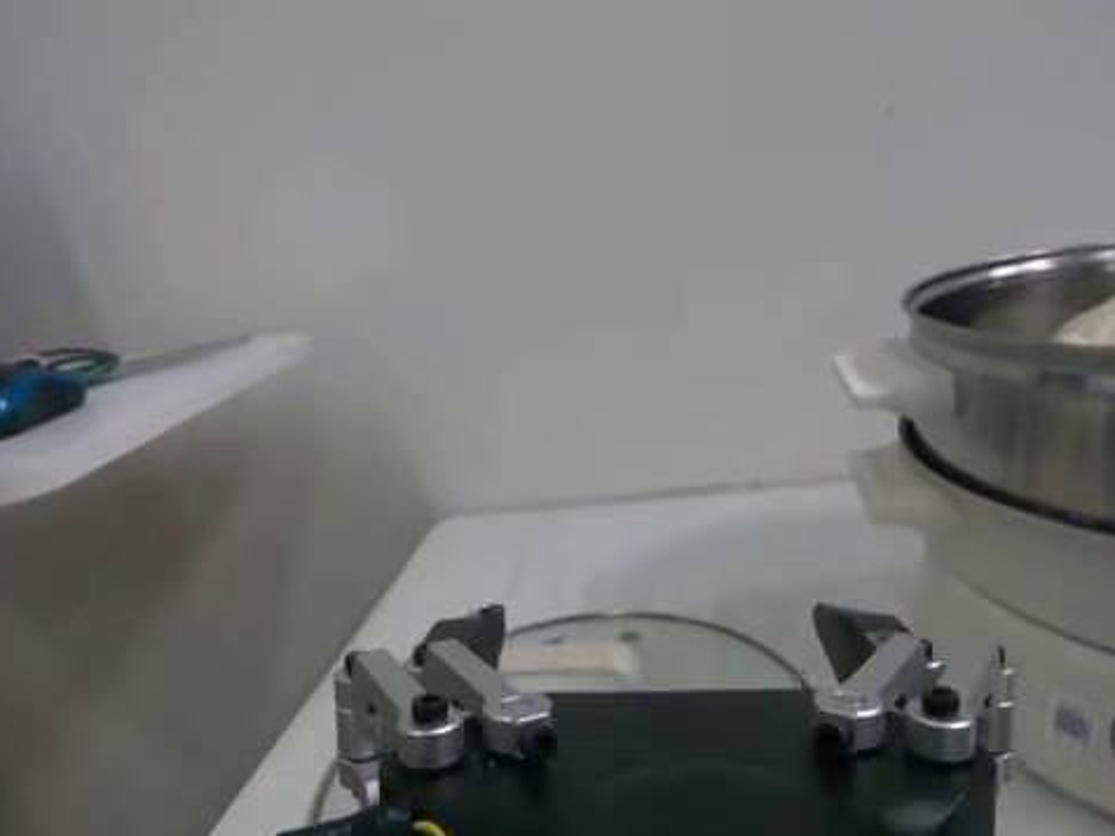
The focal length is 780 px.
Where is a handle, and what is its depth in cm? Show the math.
Position in the image: (891, 378)
Edge pixels: (842, 379), (952, 379)
Apparent size = 952 − 842 = 110 px
True size ≈ 5.2 cm
Depth = focal length × true size / apparent size = 780 × 5.2 / 110 = 36.9 cm
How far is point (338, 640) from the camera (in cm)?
86.2
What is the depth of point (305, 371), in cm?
76.1
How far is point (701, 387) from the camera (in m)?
0.730
